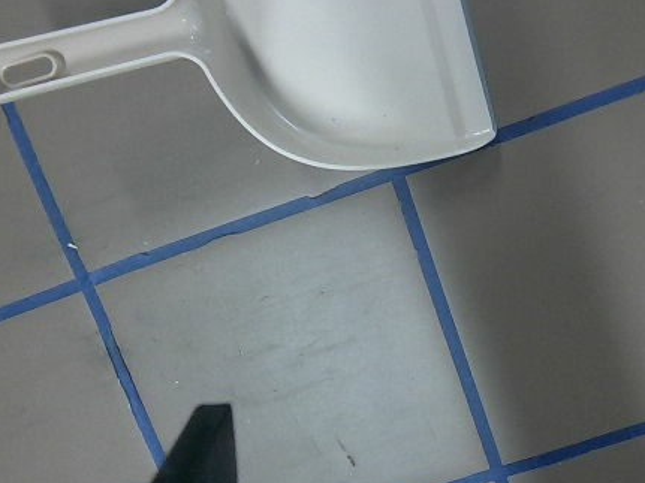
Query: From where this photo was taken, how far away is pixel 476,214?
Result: 483 mm
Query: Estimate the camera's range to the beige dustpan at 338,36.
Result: 473 mm
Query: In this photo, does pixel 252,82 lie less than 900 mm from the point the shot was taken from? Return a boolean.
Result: true
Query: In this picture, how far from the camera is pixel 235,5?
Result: 476 mm
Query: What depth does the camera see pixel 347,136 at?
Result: 483 mm
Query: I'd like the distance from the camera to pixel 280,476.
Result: 513 mm
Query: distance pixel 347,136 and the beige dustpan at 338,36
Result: 67 mm
